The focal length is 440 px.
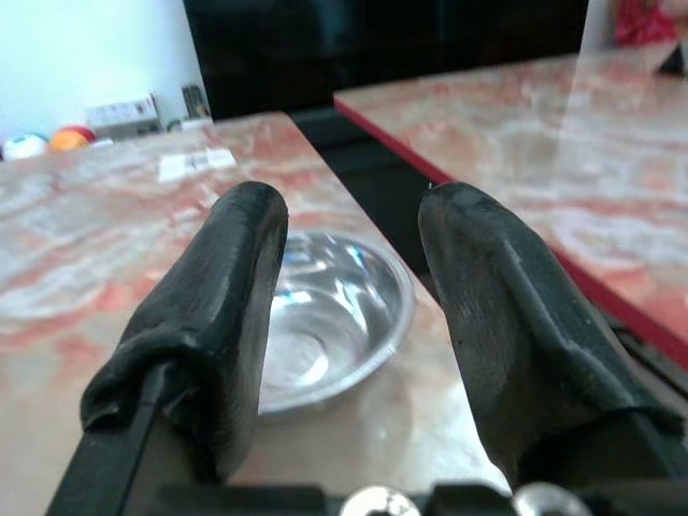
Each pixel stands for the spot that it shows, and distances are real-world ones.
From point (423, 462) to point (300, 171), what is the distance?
15.96 inches

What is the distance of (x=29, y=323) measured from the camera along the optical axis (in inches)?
12.73

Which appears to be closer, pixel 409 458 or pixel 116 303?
pixel 409 458

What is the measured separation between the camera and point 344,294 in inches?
11.46

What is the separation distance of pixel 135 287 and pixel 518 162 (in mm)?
395

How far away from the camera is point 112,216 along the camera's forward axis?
1.573ft

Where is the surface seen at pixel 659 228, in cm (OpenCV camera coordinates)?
(24.2, -1.9, 33.1)

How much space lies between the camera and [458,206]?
0.082m

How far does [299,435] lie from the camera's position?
0.220 metres

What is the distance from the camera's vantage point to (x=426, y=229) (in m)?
0.101

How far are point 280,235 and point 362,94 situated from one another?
2.573 feet

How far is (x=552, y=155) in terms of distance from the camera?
0.478 metres

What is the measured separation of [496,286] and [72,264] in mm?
423

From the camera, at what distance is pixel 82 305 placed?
336 mm

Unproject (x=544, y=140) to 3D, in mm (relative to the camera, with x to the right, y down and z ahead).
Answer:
(242, -135, 520)

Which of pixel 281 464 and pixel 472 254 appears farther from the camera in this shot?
pixel 281 464
